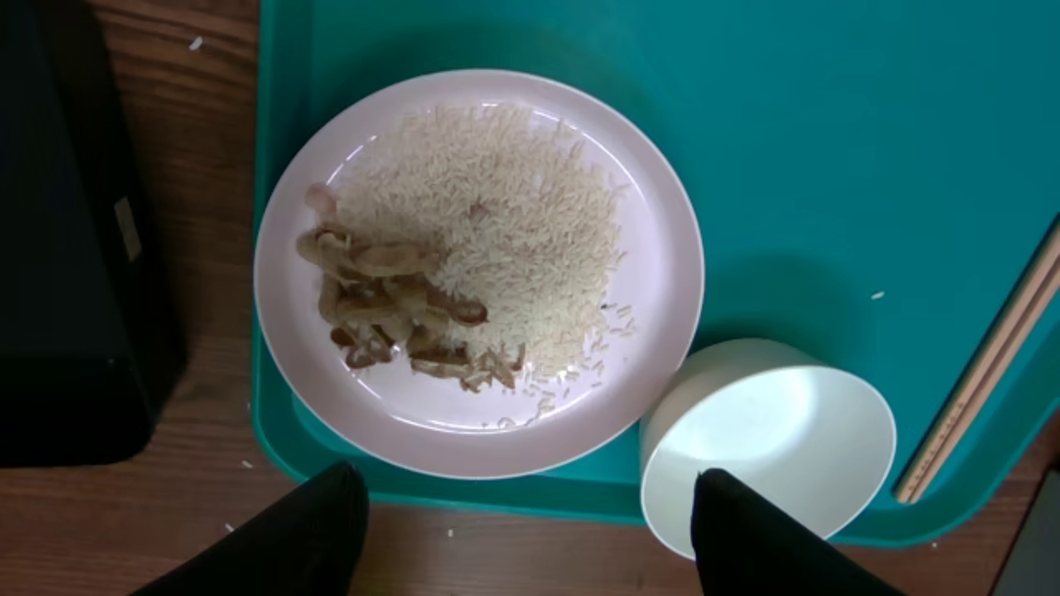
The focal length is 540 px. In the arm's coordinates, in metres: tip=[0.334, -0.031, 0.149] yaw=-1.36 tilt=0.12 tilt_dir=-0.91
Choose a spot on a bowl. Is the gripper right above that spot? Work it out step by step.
Bowl: at (764, 414)
Where the gripper would land: (495, 251)
Offset right in the picture ≈ 0.142 m
Offset up in the picture ≈ -0.097 m
Picture right, in the arm's axes = (cos(yaw), sin(yaw)) = (cos(-1.36), sin(-1.36)) = (0.209, -0.978)
Picture up, in the arm's axes = (-sin(yaw), cos(yaw)) = (0.978, 0.209)
Move = offset right × picture right + offset up × picture up = 0.142 × (0.209, -0.978) + (-0.097) × (0.978, 0.209) = (-0.065, -0.159) m
Target = tip + move = (0.334, -0.031) + (-0.065, -0.159) = (0.269, -0.190) m
Distance to move = √((-0.065)² + (-0.159)²) = 0.172 m
Lined up (within 0.02 m)? 0.172 ≥ 0.02, so no
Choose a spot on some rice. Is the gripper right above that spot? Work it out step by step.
Rice: at (472, 182)
Where the gripper would land: (495, 251)
Offset right in the picture ≈ -0.008 m
Offset up in the picture ≈ 0.027 m
Picture right, in the arm's axes = (cos(yaw), sin(yaw)) = (cos(-1.36), sin(-1.36)) = (0.209, -0.978)
Picture up, in the arm's axes = (-sin(yaw), cos(yaw)) = (0.978, 0.209)
Move = offset right × picture right + offset up × picture up = -0.008 × (0.209, -0.978) + 0.027 × (0.978, 0.209) = (0.025, 0.013) m
Target = tip + move = (0.334, -0.031) + (0.025, 0.013) = (0.359, -0.018) m
Distance to move = √(0.025² + 0.013²) = 0.028 m
Lined up (within 0.02 m)? 0.028 ≥ 0.02, so no
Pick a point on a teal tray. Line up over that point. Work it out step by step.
Teal tray: at (848, 118)
Where the gripper would land: (495, 251)
Offset right in the picture ≈ 0.151 m
Offset up in the picture ≈ 0.052 m
Picture right, in the arm's axes = (cos(yaw), sin(yaw)) = (cos(-1.36), sin(-1.36)) = (0.209, -0.978)
Picture up, in the arm's axes = (-sin(yaw), cos(yaw)) = (0.978, 0.209)
Move = offset right × picture right + offset up × picture up = 0.151 × (0.209, -0.978) + 0.052 × (0.978, 0.209) = (0.082, -0.137) m
Target = tip + move = (0.334, -0.031) + (0.082, -0.137) = (0.416, -0.168) m
Distance to move = √(0.082² + (-0.137)²) = 0.160 m
Lined up to begin with (within 0.02 m)? 0.160 ≥ 0.02, so no
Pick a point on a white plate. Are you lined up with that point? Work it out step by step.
White plate: at (443, 431)
Where the gripper would land: (495, 251)
Offset right in the picture ≈ -0.027 m
Offset up in the picture ≈ -0.096 m
Picture right, in the arm's axes = (cos(yaw), sin(yaw)) = (cos(-1.36), sin(-1.36)) = (0.209, -0.978)
Picture up, in the arm's axes = (-sin(yaw), cos(yaw)) = (0.978, 0.209)
Move = offset right × picture right + offset up × picture up = -0.027 × (0.209, -0.978) + (-0.096) × (0.978, 0.209) = (-0.100, 0.006) m
Target = tip + move = (0.334, -0.031) + (-0.100, 0.006) = (0.234, -0.025) m
Distance to move = √((-0.100)² + 0.006²) = 0.100 m
Lined up (within 0.02 m)? 0.100 ≥ 0.02, so no
